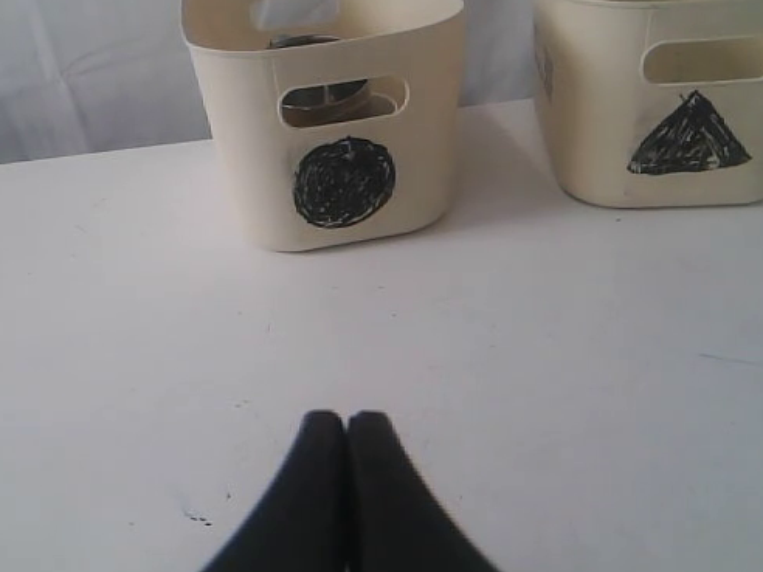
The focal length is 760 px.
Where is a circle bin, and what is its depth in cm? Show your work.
Location: (315, 180)
Endpoints: (209, 118), (459, 85)
Size in pixels = sqrt((459 - 209)^2 + (118 - 85)^2) = 252 px
Physical size ≈ 15.9 cm
Distance from the camera = focal length * physical size / size in pixels = 760 * 15.9 / 252 = 48.0 cm
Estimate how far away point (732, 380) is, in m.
0.382
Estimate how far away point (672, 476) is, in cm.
33.4
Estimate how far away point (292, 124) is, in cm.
47.6
